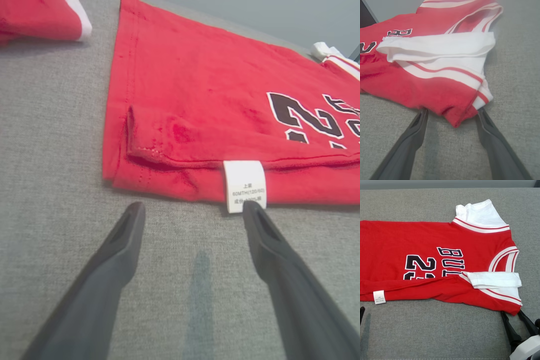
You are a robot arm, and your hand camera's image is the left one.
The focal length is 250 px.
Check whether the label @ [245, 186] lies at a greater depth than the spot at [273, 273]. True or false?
True.
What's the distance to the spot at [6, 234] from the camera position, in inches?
4.4 in.
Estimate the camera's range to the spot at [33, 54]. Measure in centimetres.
17.7 cm.
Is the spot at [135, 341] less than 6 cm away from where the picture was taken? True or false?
False.
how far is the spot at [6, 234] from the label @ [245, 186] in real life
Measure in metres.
0.121 m.
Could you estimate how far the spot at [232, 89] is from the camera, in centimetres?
21.4 cm.
